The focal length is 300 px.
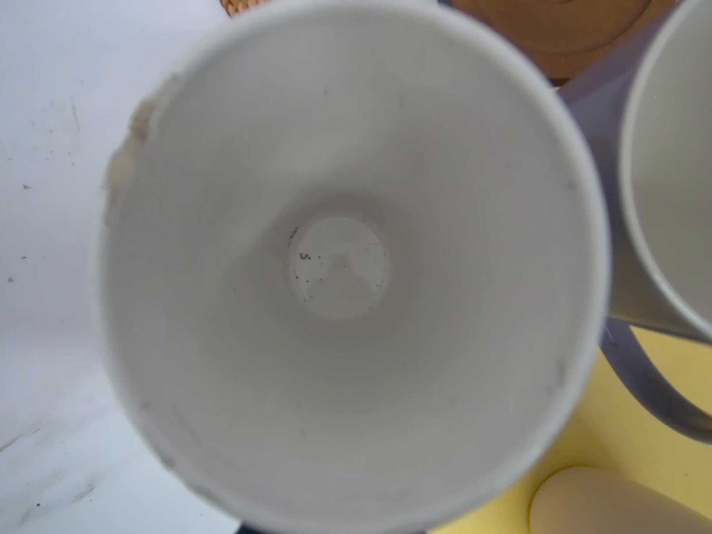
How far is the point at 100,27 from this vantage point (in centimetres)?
14.7

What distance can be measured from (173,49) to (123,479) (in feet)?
0.731

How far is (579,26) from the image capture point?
14.9 cm

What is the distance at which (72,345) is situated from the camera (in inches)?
6.08

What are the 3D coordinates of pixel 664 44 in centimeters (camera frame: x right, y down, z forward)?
(6.7, -4.5, 7.1)

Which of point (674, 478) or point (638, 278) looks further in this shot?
point (674, 478)

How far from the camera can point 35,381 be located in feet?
0.507

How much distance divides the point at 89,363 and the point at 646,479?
0.299m

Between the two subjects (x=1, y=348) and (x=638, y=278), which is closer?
(x=638, y=278)

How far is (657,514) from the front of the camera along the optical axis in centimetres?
12.6

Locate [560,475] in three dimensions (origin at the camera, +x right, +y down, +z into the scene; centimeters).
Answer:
(10.0, 9.6, 16.1)

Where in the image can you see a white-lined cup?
(336, 264)

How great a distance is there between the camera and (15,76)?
0.479ft

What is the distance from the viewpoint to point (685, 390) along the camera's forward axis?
0.548ft

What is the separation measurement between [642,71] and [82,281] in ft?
0.767

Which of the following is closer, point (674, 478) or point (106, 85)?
point (106, 85)

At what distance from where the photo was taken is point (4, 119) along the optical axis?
147 mm
